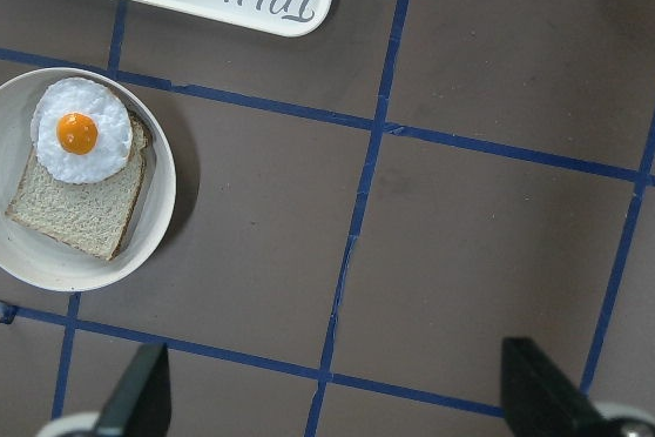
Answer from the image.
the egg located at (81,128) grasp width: 0.091 metres
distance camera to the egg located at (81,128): 0.461 metres
